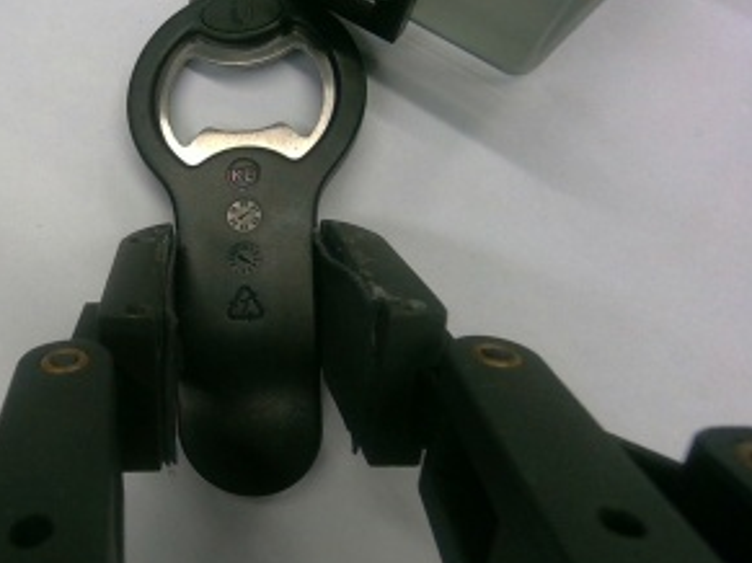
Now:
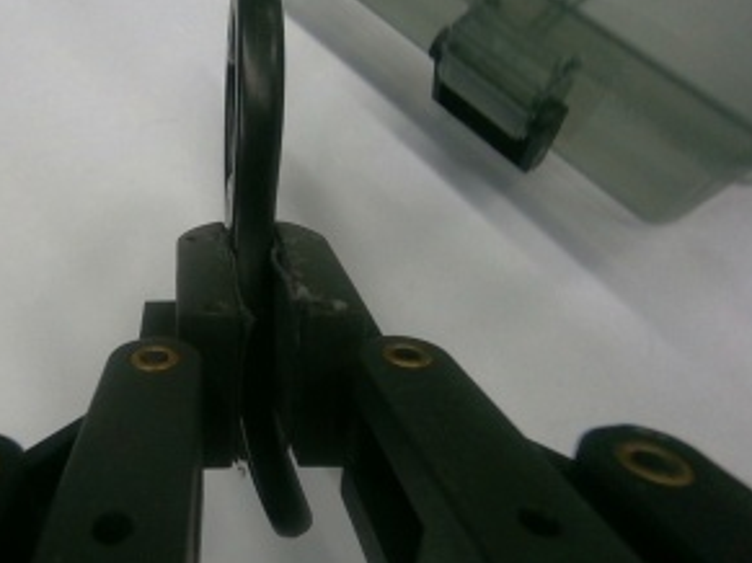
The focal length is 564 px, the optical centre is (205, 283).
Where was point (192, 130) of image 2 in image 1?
[9, 73]
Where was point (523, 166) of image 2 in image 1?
[388, 37]
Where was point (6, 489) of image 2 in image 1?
on the gripper
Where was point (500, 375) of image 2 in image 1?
[414, 264]
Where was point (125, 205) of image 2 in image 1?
out of view
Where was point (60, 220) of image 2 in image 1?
out of view
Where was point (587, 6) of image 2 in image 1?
out of view
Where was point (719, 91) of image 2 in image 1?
out of view
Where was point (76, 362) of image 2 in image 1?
out of view
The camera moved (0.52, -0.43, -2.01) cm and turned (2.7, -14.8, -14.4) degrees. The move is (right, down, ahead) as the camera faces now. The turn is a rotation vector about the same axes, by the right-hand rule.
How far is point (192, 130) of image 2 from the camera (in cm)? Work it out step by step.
Same point in image 1: (9, 73)
Lens distortion: small
Without the rotation = (9, 73) rotated by (-2.7, 14.8, 14.4) degrees = (213, 89)
Disparity in y = 89 - 130 = -41 px
Pixels from centre = 89 - 283 = -194 px
Depth = (focal length × move down - pixels from centre × move ahead) / disparity = (564 × (-0.43) - (-194) × (-2.01)) / (-41) = (-242.52 - 389.94) / (-41) = -632.46 / (-41) = 15.4 cm
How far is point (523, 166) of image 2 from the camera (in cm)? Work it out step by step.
Same point in image 1: (388, 37)
Lens distortion: small
Without the rotation = (388, 37) rotated by (-2.7, 14.8, 14.4) degrees = (624, 114)
Disparity in x = 624 - 523 = 101 px
Pixels from centre = 624 - 205 = 419 px
Depth = (focal length × move right - pixels from centre × move ahead) / disparity = (564 × 0.52 - 419 × (-2.01)) / 101 = (293.28 - (-842.19)) / 101 = 1135.47 / 101 = 11.2 cm
